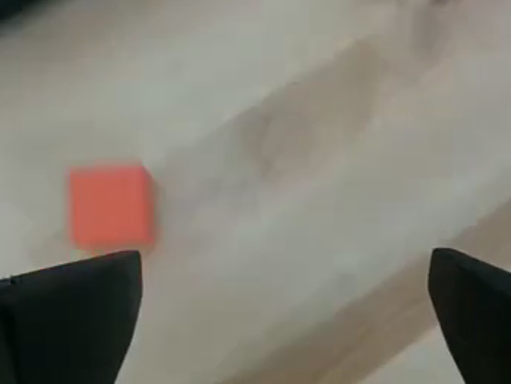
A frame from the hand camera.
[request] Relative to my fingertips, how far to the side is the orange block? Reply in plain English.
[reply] 6.3 cm to the left to line up with the orange block.
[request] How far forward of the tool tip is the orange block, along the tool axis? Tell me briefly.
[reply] 8.6 cm from the fingertips.
